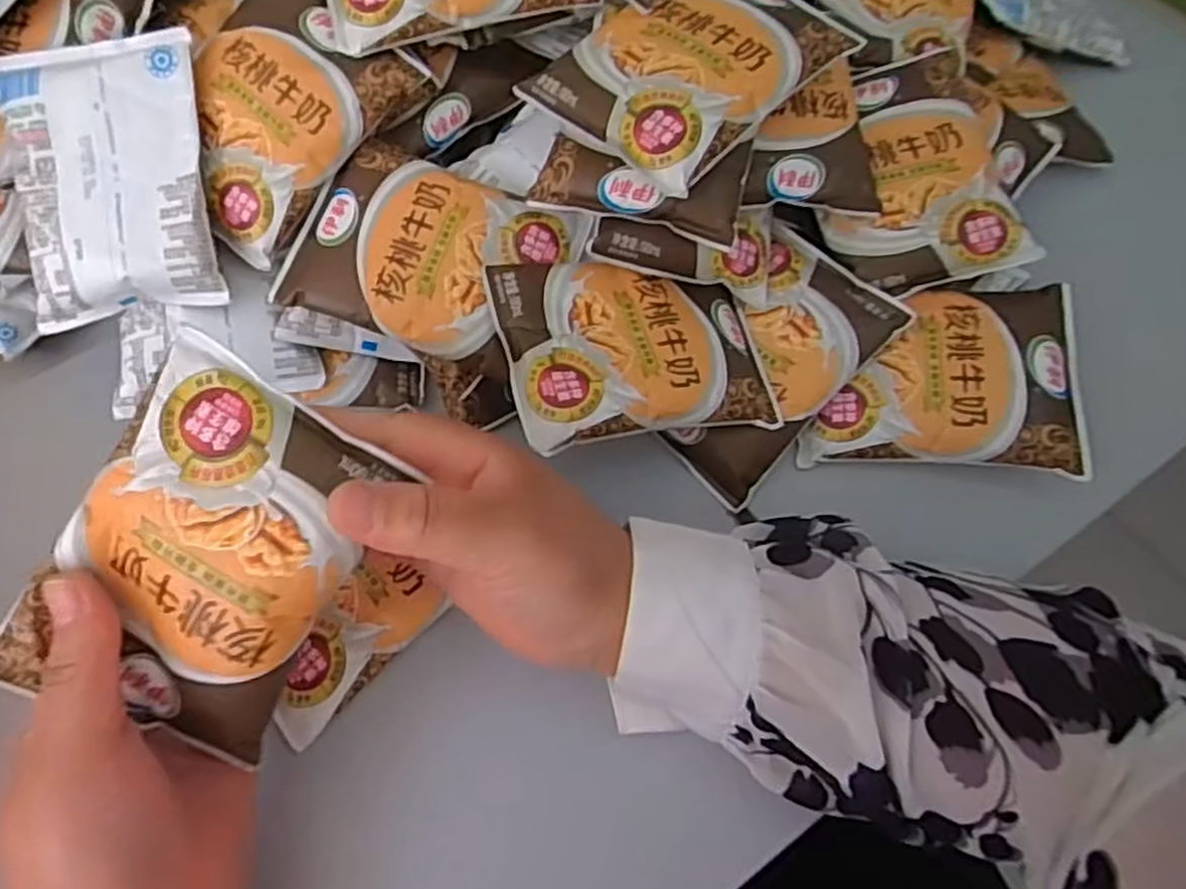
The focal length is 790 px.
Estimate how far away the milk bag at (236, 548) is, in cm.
26.7
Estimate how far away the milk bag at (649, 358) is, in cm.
38.3
